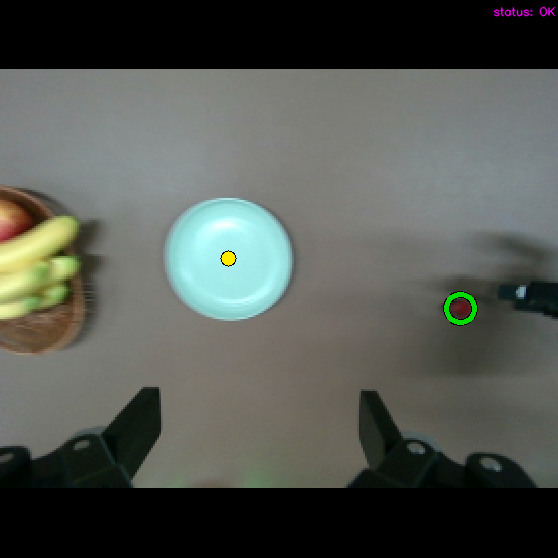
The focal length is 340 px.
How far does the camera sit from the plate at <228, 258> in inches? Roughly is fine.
22 inches

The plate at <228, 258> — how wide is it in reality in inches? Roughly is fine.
8 inches

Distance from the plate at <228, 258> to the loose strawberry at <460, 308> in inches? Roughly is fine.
16 inches

